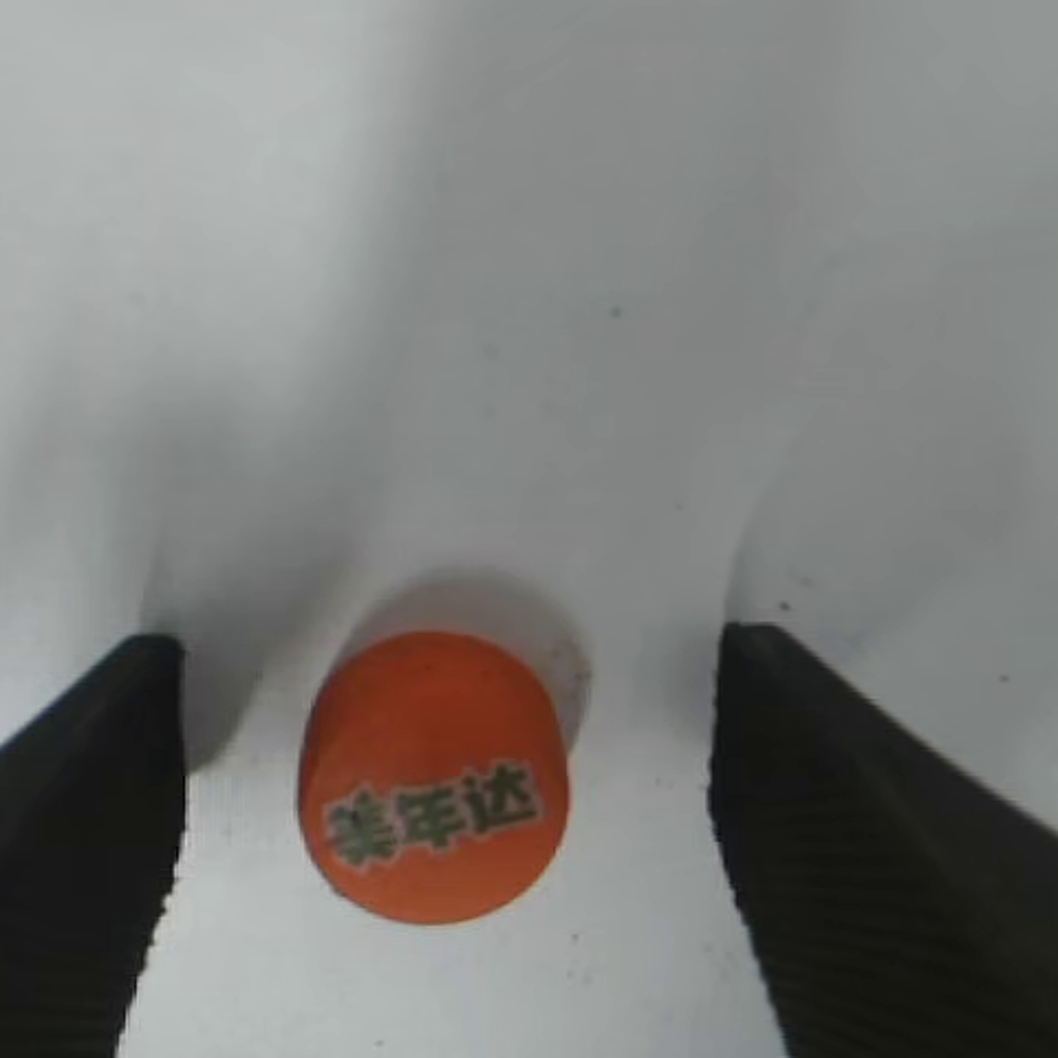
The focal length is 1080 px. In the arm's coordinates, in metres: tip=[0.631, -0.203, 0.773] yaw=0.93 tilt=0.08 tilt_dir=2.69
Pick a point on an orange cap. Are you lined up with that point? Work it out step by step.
Orange cap: at (433, 770)
Going straight down, the gripper lands at: (455, 714)
Error right in the picture: about -0.002 m
Error up in the picture: about 0.004 m
Picture right, in the arm's axes = (cos(yaw), sin(yaw)) = (cos(0.93), sin(0.93)) = (0.598, 0.802)
Picture up, in the arm's axes = (-sin(yaw), cos(yaw)) = (-0.802, 0.598)
Move = error right * picture right + error up * picture up = -0.002 * (0.598, 0.802) + 0.004 * (-0.802, 0.598) = (-0.004, 0.001) m
Target = tip + move = (0.631, -0.203) + (-0.004, 0.001) = (0.627, -0.202) m
Length of the move = sqrt((-0.004)^2 + 0.001^2) = 0.004 m
Lined up (within 0.02 m)? 0.004 < 0.02, so yes
